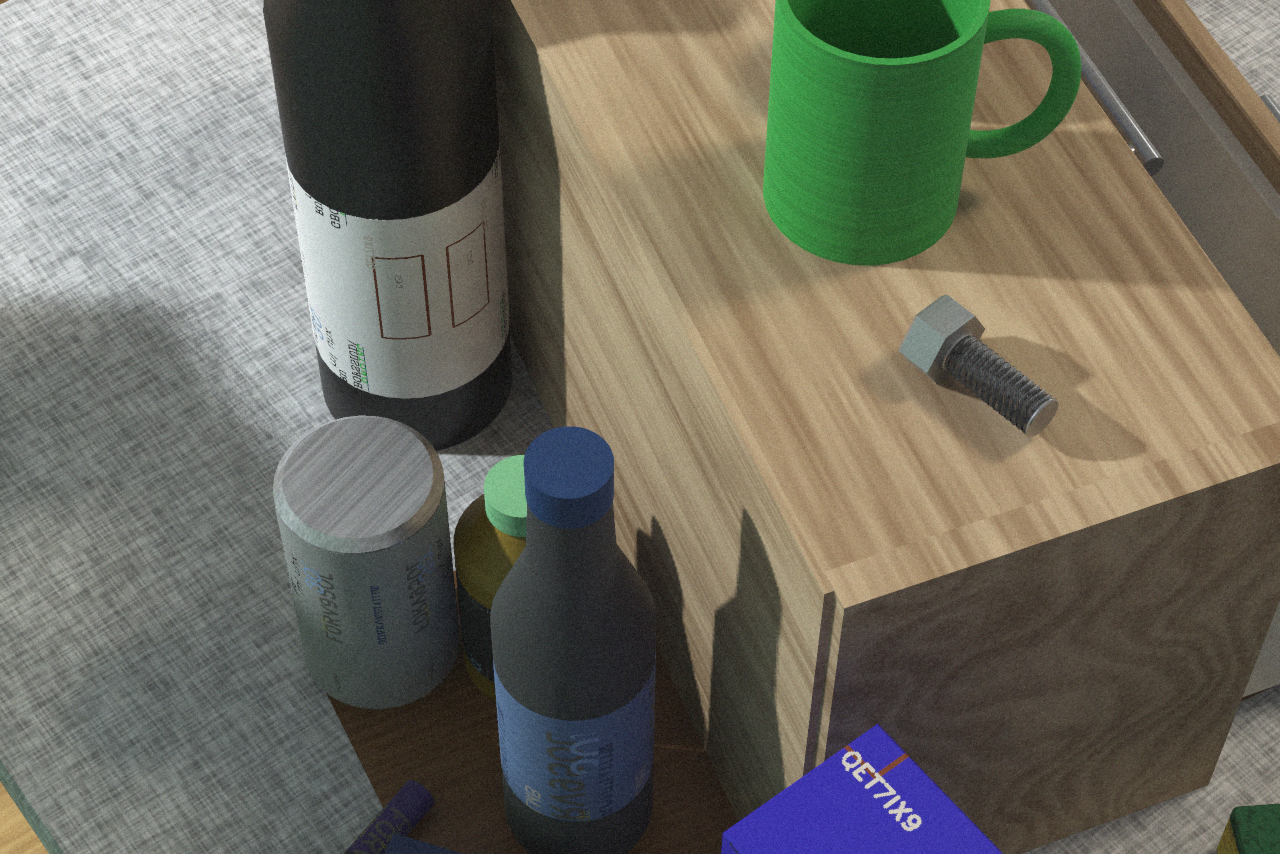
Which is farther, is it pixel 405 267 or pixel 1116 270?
pixel 405 267

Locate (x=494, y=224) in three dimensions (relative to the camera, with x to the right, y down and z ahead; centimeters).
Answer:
(-6.1, -8.5, 101.5)

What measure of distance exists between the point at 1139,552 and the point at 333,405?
1.377ft

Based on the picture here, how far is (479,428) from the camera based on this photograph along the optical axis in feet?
3.607

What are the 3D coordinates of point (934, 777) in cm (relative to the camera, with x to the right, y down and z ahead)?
(10.8, 12.8, 88.8)

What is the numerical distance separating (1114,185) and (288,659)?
39.9 cm

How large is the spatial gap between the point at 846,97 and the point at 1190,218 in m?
0.395

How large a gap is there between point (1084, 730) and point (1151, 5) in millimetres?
391

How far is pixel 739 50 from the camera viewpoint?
0.923m

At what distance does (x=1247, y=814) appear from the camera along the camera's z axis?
37.29 inches

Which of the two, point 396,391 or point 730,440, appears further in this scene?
point 396,391

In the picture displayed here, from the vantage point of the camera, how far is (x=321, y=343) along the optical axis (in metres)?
1.065

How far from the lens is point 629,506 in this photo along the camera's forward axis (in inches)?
39.47

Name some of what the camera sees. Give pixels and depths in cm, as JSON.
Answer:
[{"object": "bolt", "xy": [974, 365], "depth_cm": 80.6}, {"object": "can", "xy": [369, 560], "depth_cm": 92.2}]

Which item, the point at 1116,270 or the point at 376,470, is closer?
the point at 1116,270

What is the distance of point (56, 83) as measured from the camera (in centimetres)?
123.7

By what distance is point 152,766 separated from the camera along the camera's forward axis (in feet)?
3.265

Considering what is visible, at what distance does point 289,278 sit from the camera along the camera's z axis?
1.158m
